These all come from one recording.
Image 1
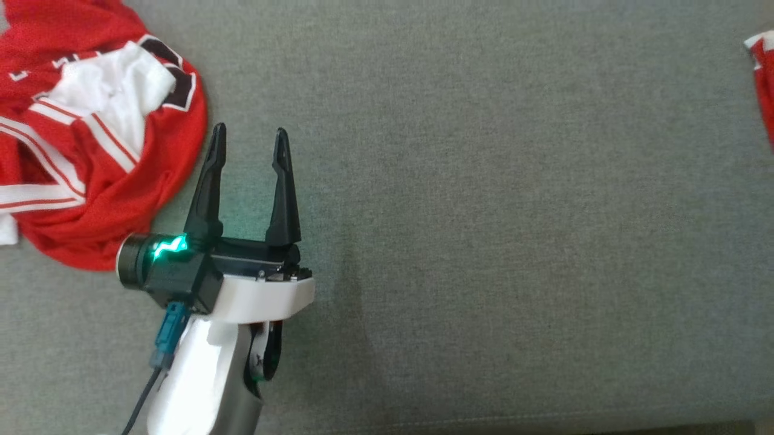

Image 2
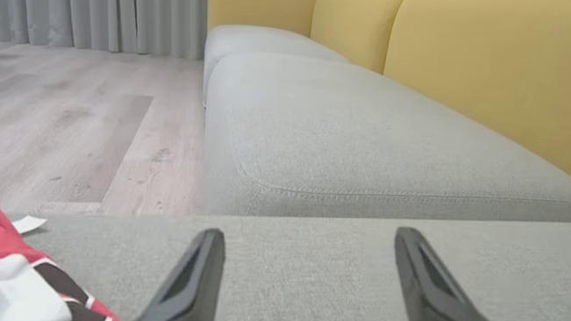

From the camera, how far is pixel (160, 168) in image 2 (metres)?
1.38m.
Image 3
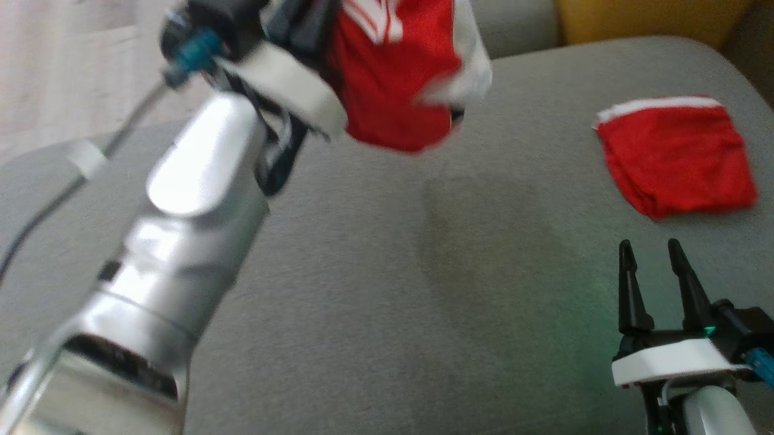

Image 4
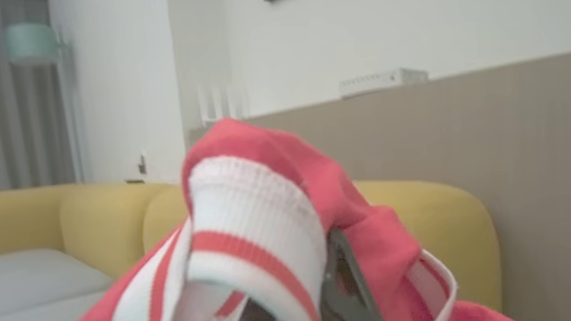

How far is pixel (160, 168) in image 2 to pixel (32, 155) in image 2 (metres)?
I get 0.40m.
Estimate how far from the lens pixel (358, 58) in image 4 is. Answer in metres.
Roughly 1.47m.
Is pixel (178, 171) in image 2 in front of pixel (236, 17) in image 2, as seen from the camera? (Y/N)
Y
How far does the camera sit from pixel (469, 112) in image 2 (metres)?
Looks like 1.03m.
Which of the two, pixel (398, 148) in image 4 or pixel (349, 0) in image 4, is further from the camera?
That's pixel (349, 0) in image 4.
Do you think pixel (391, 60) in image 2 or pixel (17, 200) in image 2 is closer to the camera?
That would be pixel (17, 200) in image 2.
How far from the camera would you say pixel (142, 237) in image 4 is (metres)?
Its depth is about 1.55m.
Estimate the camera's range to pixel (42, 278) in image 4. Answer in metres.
The depth is 1.66m.
